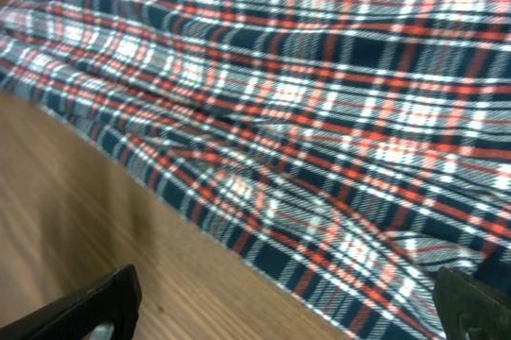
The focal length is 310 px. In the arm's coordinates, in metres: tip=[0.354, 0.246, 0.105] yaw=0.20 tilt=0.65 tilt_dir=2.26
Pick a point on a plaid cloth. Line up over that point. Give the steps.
Plaid cloth: at (329, 123)
Where the gripper would land: (348, 248)
Error right in the picture ≈ -0.012 m
Error up in the picture ≈ 0.080 m
Picture right, in the arm's axes = (cos(yaw), sin(yaw)) = (cos(0.20), sin(0.20)) = (0.980, 0.199)
Picture up, in the arm's axes = (-sin(yaw), cos(yaw)) = (-0.199, 0.980)
Move = error right * picture right + error up * picture up = -0.012 * (0.980, 0.199) + 0.080 * (-0.199, 0.980) = (-0.028, 0.076) m
Goal = tip + move = (0.354, 0.246) + (-0.028, 0.076) = (0.326, 0.322) m
Distance to move = sqrt((-0.028)^2 + 0.076^2) = 0.081 m
Lined up already (within 0.02 m)? 0.081 >= 0.02, so no
